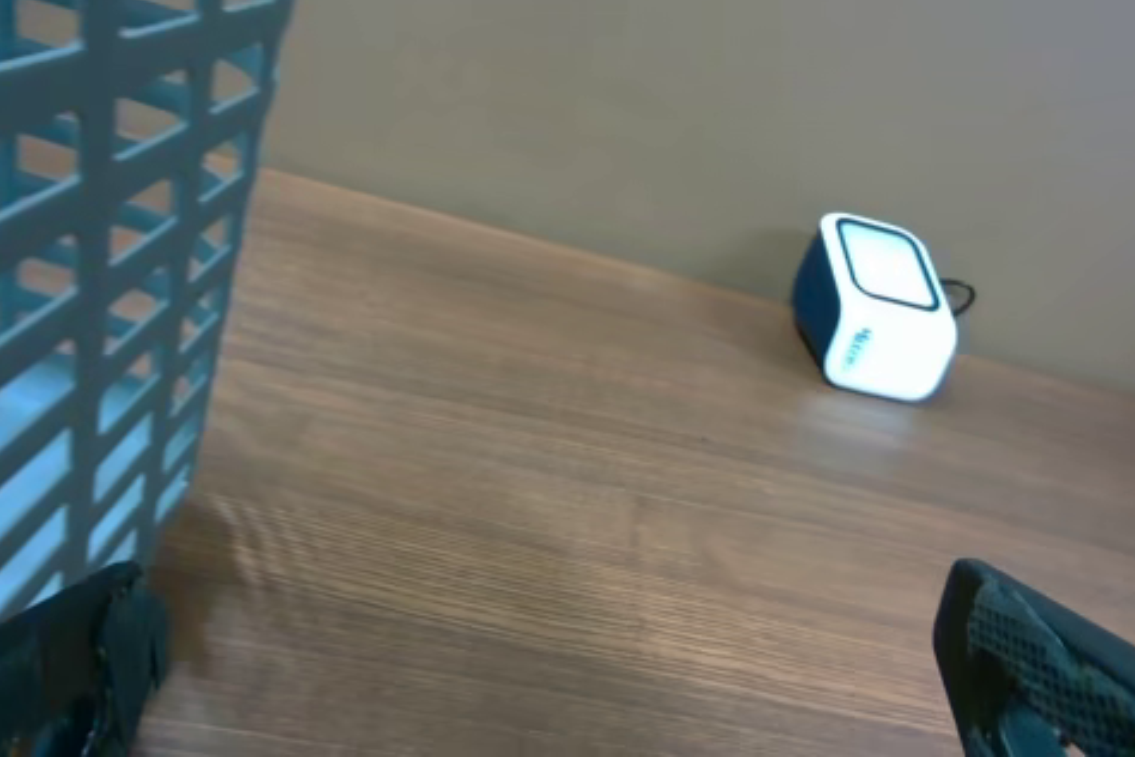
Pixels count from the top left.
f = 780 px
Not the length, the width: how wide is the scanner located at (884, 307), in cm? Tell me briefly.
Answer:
About 12.5 centimetres, judging by the image.
